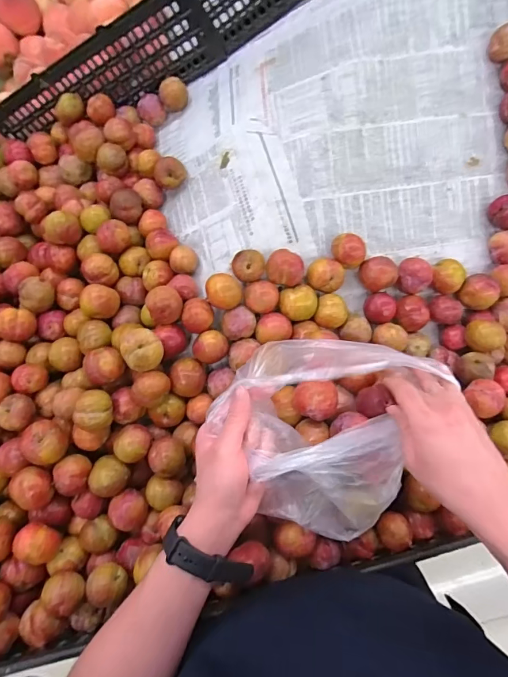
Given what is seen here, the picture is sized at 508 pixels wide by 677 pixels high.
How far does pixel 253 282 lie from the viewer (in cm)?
50.3

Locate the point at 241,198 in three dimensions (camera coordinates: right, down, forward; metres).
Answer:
(-0.017, -0.191, 0.546)

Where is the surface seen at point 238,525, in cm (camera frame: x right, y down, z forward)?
(-1.4, 17.0, 36.3)

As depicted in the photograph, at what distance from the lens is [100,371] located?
1.535ft

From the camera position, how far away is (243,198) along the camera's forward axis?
54.4cm

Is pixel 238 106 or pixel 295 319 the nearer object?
pixel 295 319

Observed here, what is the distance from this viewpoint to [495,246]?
0.54 m

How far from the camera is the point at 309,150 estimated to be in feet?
1.73

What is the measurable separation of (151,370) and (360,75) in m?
0.47

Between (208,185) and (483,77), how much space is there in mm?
402

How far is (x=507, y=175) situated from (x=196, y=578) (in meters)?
0.63

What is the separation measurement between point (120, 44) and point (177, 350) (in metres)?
0.47

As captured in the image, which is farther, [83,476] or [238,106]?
[238,106]

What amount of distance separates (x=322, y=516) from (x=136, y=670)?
0.21 m

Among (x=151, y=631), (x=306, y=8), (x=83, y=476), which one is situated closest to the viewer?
(x=151, y=631)

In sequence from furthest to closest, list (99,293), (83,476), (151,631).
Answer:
(99,293), (83,476), (151,631)

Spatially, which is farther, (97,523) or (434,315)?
(434,315)

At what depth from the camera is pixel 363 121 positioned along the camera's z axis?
528 mm

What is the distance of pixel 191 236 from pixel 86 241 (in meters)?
0.15

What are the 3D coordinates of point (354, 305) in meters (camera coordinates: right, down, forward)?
(0.138, -0.046, 0.549)

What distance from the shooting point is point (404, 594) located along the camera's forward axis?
380mm

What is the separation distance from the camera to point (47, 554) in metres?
0.45

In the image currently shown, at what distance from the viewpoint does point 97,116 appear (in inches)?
24.62
